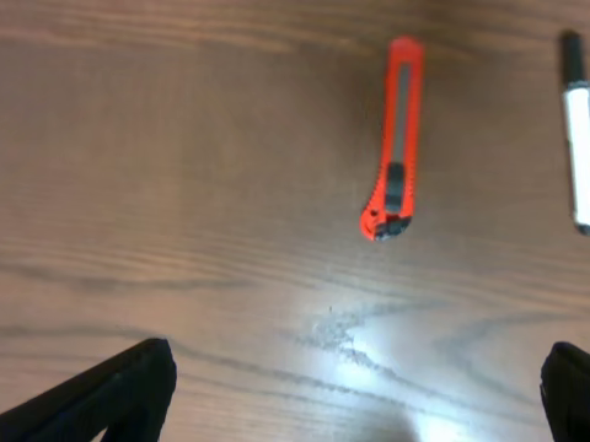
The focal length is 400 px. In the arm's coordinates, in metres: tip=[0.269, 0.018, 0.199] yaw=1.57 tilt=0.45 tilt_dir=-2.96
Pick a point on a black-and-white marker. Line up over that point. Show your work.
Black-and-white marker: pixel (579, 112)
Spot straight below the gripper: (376, 262)
Error right in the picture ~ 0.141 m
Error up in the picture ~ 0.109 m
Picture right, in the arm's axes = (cos(yaw), sin(yaw)) = (cos(1.57), sin(1.57)) = (0.001, 1.000)
Picture up, in the arm's axes = (-sin(yaw), cos(yaw)) = (-1.000, 0.001)
Move = error right * picture right + error up * picture up = 0.141 * (0.001, 1.000) + 0.109 * (-1.000, 0.001) = (-0.109, 0.141) m
New position = tip + move = (0.269, 0.018) + (-0.109, 0.141) = (0.160, 0.159) m
Distance to move = sqrt((-0.109)**2 + 0.141**2) = 0.178 m
Lined up to begin with (within 0.02 m)? 0.178 >= 0.02, so no
